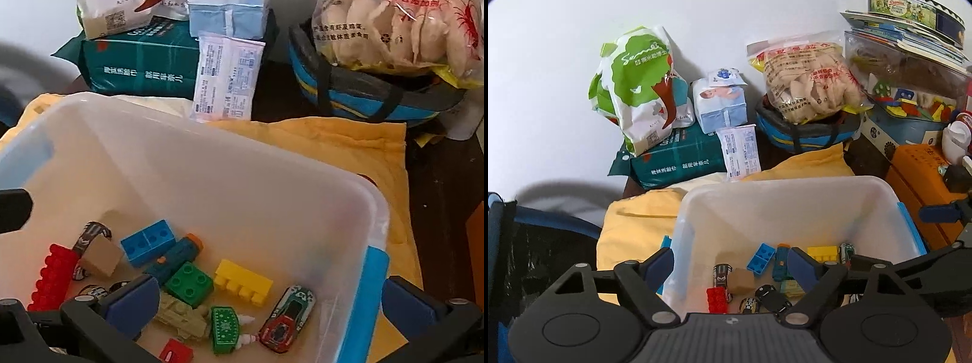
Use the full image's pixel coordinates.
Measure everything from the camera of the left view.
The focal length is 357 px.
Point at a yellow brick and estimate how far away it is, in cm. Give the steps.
Location: (243, 283)
Opposite edges: (215, 271), (268, 296)
Size in pixels = sqrt((268 - 215)**2 + (296 - 271)**2) = 59 px
Real size ~ 4.9 cm
Distance = focal length * real size / size in pixels = 357 * 4.9 / 59 = 29.6 cm
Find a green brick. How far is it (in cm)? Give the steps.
Location: (188, 280)
Opposite edges: (174, 273), (206, 298)
Size in pixels = sqrt((206 - 174)**2 + (298 - 273)**2) = 41 px
Real size ~ 3.4 cm
Distance = focal length * real size / size in pixels = 357 * 3.4 / 41 = 29.6 cm
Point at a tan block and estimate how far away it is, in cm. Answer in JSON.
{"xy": [103, 254], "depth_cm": 28.7}
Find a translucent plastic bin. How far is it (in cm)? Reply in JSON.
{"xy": [200, 134], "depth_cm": 23.3}
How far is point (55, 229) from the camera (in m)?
0.279
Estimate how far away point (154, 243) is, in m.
0.307
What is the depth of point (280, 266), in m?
0.298
